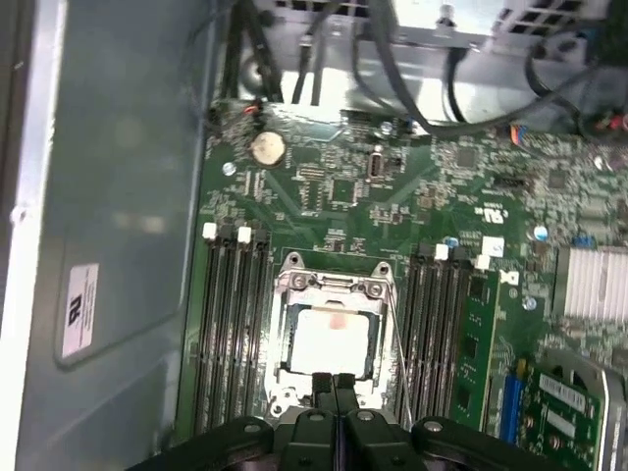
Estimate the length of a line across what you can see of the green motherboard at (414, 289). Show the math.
True span ≈ 22.5 cm
Endpoints: (192, 269), (552, 302)
Span in the image = √((552 − 192)² + (302 − 269)²) = 362 px
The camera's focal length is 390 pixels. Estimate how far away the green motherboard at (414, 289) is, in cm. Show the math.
Depth = focal length × true span / span in the image = 390 × 22.5 / 362 = 24.2 cm
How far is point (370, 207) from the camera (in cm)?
24.2
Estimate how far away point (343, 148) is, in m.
0.24
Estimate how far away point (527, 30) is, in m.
0.24
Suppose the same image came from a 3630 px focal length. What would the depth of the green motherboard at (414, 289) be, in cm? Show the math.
Depth = focal length × true span / span in the image = 3630 × 22.5 / 362 = 225.6 cm
